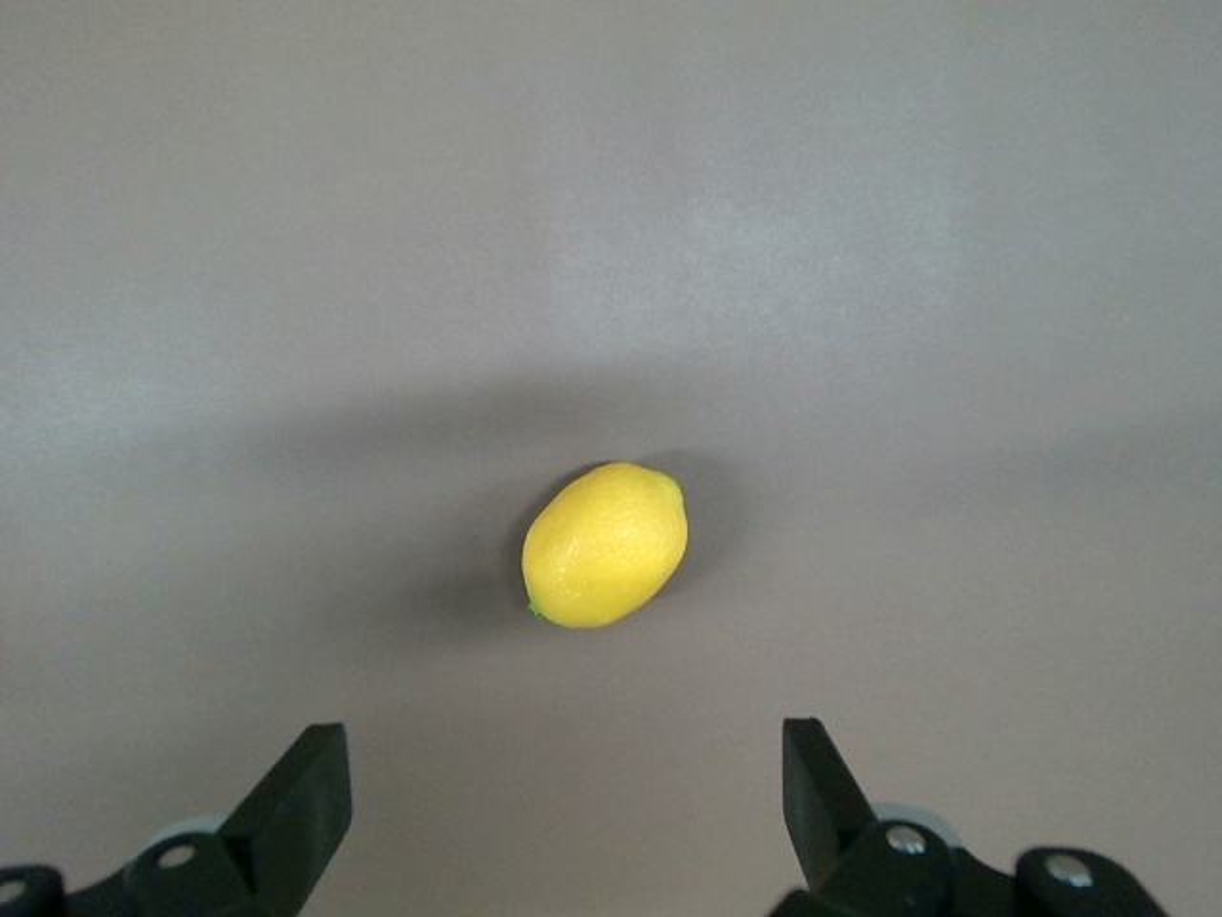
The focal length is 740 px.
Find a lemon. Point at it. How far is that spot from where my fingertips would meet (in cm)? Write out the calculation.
Where the fingertips would meet: at (567, 730), depth: about 16.4 cm
Lemon: at (604, 545), depth: about 32.6 cm
Ahead = object depth - fingertip depth = 32.6 - 16.4 = 16.2 cm
Right of the fingertips: about 0.6 cm
Down from the fingertips: about -2.3 cm
Distance = sqrt(ahead^2 + right^2 + down^2) = sqrt(16.2^2 + 0.6^2 + (-2.3)^2) = 16.4 cm
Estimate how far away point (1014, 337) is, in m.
0.359
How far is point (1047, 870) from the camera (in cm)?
9.5
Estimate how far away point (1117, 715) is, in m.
0.392
